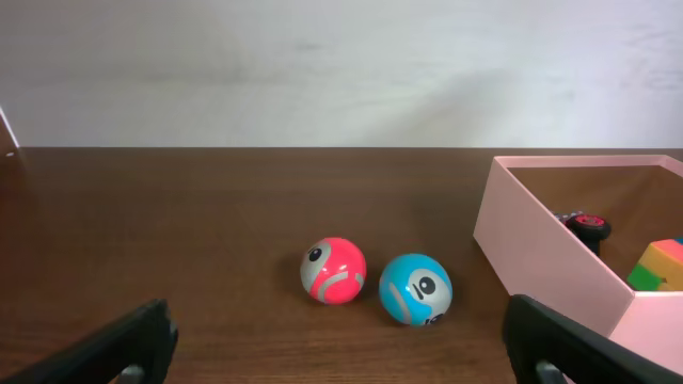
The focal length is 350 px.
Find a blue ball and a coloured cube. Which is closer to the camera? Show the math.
Blue ball: pixel (416, 288), depth ~ 26.7 cm
Coloured cube: pixel (655, 275), depth ~ 31.0 cm
Depths: 26.7 < 31.0
Closer to the camera: blue ball
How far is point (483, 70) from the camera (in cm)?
56.9
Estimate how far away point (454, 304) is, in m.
0.315
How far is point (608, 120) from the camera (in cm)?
62.0
